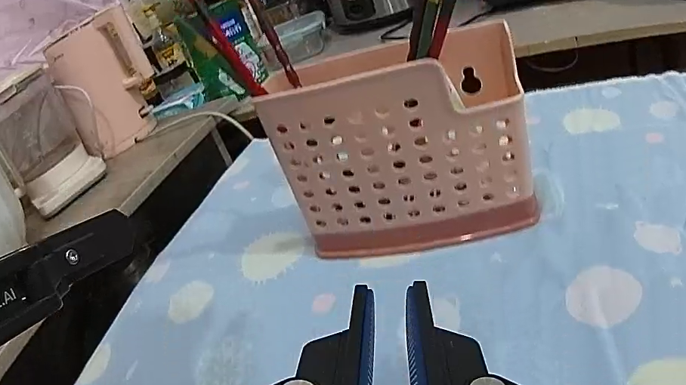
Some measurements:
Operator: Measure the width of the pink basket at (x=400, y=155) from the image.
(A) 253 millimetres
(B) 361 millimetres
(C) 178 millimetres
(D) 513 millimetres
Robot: C
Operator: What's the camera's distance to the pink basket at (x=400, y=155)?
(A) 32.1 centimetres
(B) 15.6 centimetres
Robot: A
